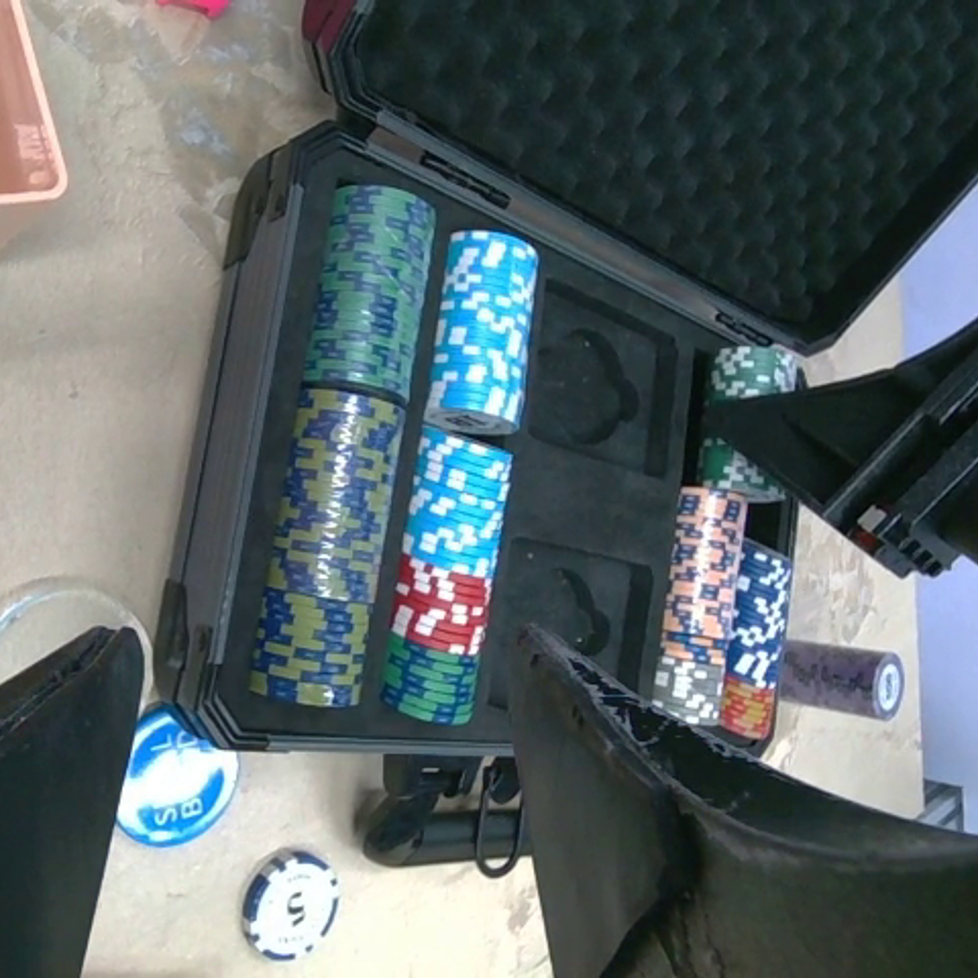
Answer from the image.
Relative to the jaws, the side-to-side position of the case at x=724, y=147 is 0.165 m right.
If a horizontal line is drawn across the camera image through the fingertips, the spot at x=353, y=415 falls above it.
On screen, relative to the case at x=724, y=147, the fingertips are lower.
